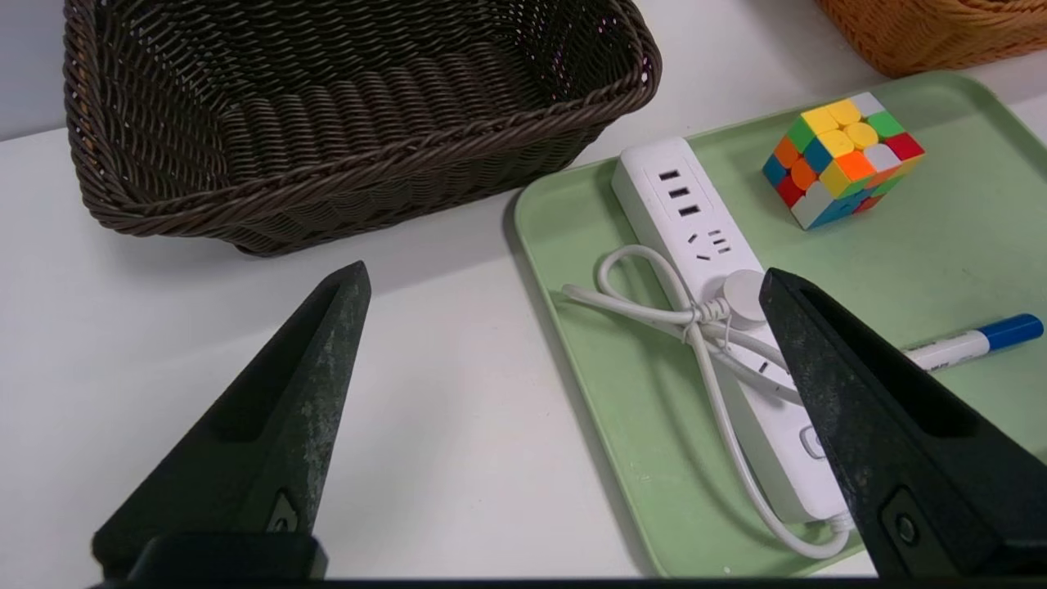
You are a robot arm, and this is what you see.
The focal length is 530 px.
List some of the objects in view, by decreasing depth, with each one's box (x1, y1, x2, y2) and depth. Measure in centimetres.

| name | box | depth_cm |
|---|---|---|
| dark brown wicker basket | [65, 0, 661, 255] | 36.9 |
| green tray | [515, 73, 1047, 577] | 35.0 |
| white power strip | [613, 137, 847, 523] | 32.4 |
| colorful Rubik's cube | [763, 92, 924, 229] | 30.8 |
| blue and white marker | [902, 313, 1045, 371] | 29.9 |

